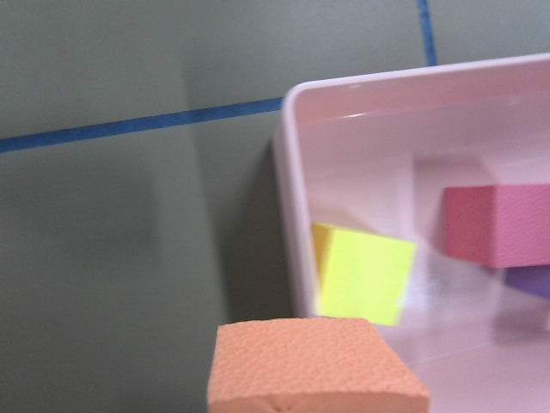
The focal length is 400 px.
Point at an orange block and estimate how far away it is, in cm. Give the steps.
Location: (318, 366)
Edges: (212, 365), (405, 365)
Apparent size = 405 - 212 = 193 px
Actual size ≈ 5.4 cm
Distance from the camera = focal length × actual size / apparent size = 400 × 5.4 / 193 = 11.2 cm
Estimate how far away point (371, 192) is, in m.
0.341
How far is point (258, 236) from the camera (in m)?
0.329
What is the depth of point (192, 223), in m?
0.321
